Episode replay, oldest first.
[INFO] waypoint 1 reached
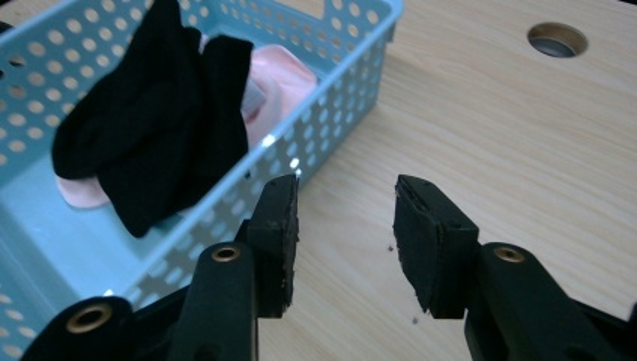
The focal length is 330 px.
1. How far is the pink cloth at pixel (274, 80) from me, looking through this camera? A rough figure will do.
Around 27 cm.
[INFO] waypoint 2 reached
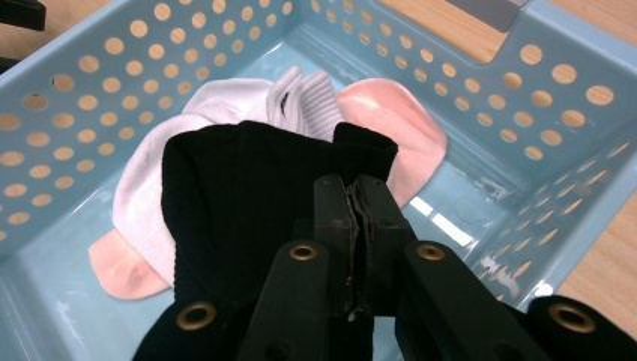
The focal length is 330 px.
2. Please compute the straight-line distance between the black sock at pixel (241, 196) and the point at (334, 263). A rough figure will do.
9 cm or so.
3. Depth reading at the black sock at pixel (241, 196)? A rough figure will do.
Somewhere near 16 cm.
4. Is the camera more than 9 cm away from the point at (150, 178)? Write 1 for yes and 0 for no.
1
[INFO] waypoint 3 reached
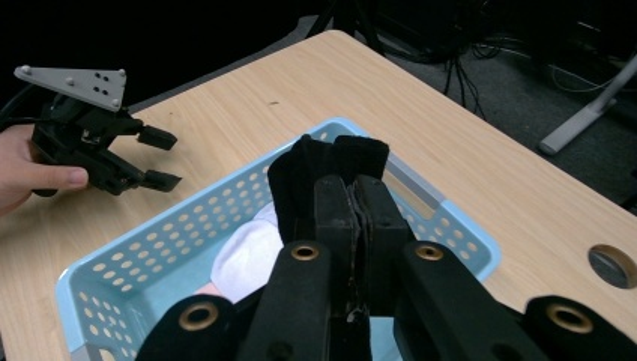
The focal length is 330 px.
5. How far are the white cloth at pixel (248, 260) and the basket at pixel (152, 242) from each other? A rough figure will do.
That's roughly 9 cm.
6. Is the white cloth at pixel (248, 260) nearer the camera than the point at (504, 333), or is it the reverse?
The point at (504, 333).
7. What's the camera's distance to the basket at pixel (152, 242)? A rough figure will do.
29 cm, roughly.
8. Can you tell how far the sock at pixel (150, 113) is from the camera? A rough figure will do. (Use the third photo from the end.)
About 22 cm from the camera.
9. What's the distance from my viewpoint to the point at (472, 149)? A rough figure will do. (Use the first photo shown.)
That's 24 cm.
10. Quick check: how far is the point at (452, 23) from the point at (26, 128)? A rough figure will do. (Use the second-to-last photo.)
The distance is about 27 cm.
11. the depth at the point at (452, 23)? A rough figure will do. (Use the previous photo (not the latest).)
The depth is 23 cm.
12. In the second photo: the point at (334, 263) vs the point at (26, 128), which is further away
My answer is the point at (26, 128).
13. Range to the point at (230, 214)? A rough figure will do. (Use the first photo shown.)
The camera is 17 cm from the point at (230, 214).
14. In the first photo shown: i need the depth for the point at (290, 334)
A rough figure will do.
I'd say 19 cm.
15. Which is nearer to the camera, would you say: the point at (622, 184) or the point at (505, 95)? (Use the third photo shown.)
The point at (622, 184) is closer to the camera.
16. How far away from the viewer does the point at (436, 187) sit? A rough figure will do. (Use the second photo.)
The camera is 19 cm from the point at (436, 187).
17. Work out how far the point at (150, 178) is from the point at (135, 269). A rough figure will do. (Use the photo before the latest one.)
Best guess: 5 cm.
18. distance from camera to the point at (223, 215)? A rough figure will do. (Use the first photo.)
Estimated at 16 cm.
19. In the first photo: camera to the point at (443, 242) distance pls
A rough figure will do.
Roughly 7 cm from the viewpoint.
